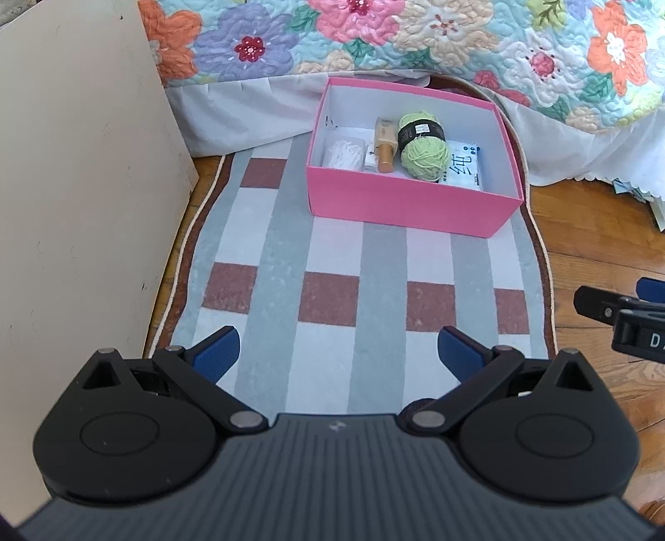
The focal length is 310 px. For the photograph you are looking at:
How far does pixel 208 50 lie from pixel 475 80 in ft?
1.42

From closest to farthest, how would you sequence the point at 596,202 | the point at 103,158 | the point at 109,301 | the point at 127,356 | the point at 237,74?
the point at 103,158 < the point at 109,301 < the point at 127,356 < the point at 237,74 < the point at 596,202

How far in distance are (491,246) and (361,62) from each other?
373 millimetres

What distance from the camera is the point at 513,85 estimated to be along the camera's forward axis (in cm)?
38.4

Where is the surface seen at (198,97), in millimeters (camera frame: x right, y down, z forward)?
(-225, -259, 423)

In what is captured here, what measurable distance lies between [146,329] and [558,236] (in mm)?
691

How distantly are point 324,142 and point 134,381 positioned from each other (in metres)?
0.49

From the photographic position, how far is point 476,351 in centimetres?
10.2

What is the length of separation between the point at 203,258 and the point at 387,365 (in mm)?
291

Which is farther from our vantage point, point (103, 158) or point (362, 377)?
point (362, 377)

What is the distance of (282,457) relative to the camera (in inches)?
1.91

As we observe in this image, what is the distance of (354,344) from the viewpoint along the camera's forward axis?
36.8 cm

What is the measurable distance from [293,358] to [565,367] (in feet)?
1.06

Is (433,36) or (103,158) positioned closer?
(103,158)

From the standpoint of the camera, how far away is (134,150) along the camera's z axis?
30.1 centimetres

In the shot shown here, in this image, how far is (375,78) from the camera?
0.48 m

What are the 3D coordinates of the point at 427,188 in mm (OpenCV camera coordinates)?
(112, -83, 361)

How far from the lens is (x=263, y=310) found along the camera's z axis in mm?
385

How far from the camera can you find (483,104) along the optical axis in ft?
1.43

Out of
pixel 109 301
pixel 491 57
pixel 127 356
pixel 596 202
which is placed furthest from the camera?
pixel 596 202

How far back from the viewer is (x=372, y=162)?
479mm

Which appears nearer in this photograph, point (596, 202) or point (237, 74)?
point (237, 74)

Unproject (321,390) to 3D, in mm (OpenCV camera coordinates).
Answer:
(-17, 156, 339)
